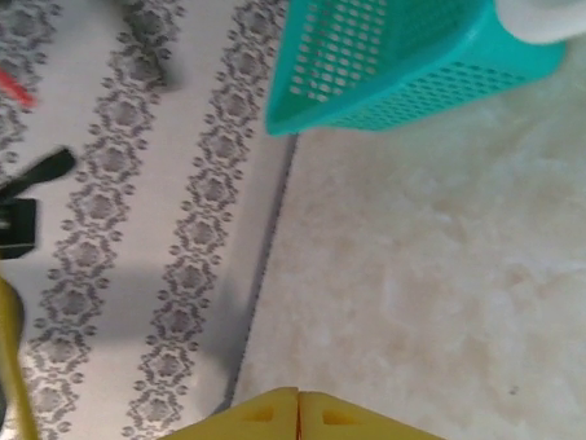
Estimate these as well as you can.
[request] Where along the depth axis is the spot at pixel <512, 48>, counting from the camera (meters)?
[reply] 0.275
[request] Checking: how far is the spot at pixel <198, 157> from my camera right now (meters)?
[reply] 0.674
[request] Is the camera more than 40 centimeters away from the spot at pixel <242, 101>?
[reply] yes
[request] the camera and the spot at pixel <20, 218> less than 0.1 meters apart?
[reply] no
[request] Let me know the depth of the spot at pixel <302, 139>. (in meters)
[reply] 0.642
